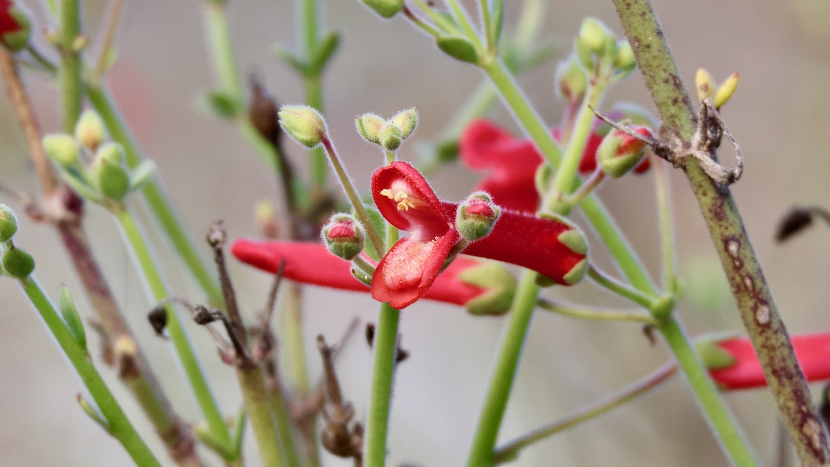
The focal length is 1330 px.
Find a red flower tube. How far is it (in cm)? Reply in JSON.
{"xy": [340, 274], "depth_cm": 12.8}
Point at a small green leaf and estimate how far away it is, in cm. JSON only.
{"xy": [72, 318], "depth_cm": 11.0}
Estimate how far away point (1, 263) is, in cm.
10.3
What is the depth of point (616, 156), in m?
0.113
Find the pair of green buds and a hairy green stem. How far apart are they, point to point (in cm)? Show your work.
Pair of green buds: pixel (101, 163), depth: about 12.5 cm
Hairy green stem: pixel (172, 324), depth: about 13.0 cm
Gap in the image plane: about 1.7 cm
Depth gap = 13.0 - 12.5 = 0.5 cm
Straight-line distance = sqrt(gap in the image plane^2 + depth gap^2) = sqrt(1.7^2 + 0.5^2) = 1.8 cm
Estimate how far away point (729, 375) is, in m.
0.135
